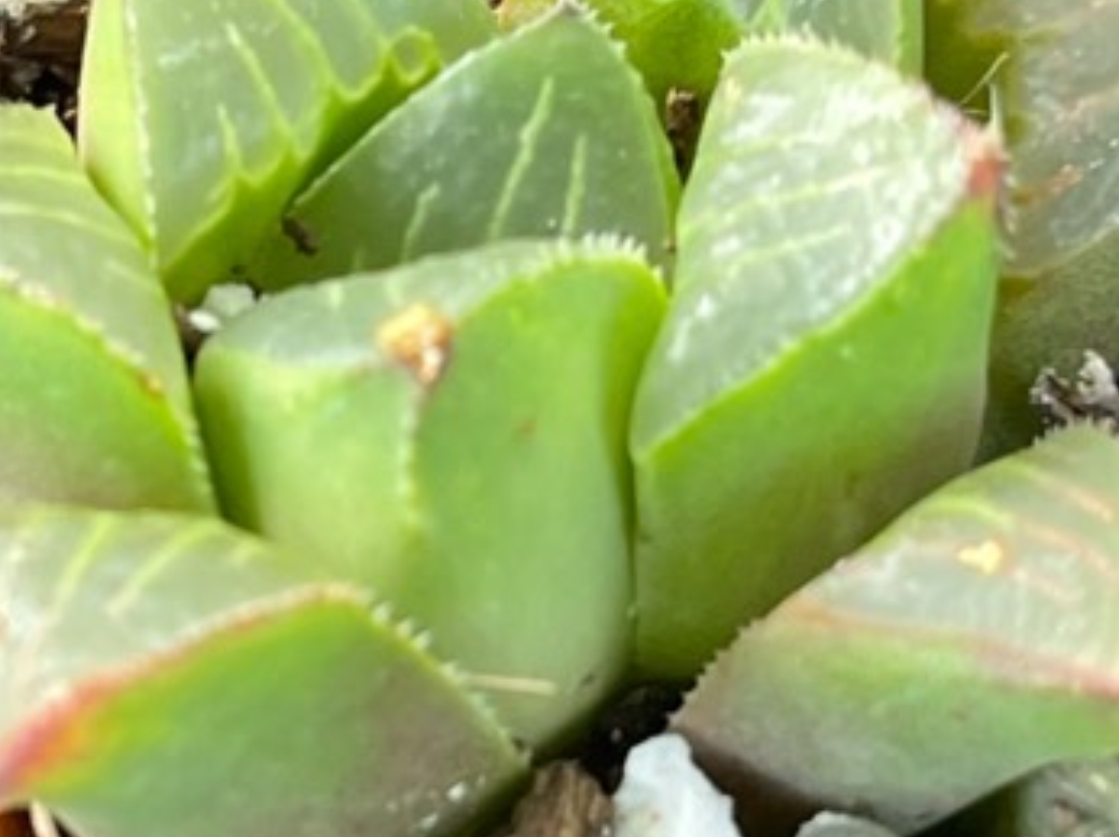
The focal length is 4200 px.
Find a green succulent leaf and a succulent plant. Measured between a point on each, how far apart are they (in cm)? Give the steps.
Green succulent leaf: pixel (806, 337), depth: about 12.5 cm
Succulent plant: pixel (483, 386), depth: about 12.2 cm
Offset in the image plane: about 1.0 cm
Depth offset = 12.5 - 12.2 = 0.3 cm
Total distance = sqrt(offset in the image plane^2 + depth offset^2) = sqrt(1.0^2 + 0.3^2) = 1.0 cm
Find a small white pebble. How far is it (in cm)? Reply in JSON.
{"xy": [671, 832], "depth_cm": 13.5}
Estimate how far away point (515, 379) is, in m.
0.12
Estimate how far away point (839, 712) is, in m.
0.13
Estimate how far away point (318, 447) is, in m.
0.12
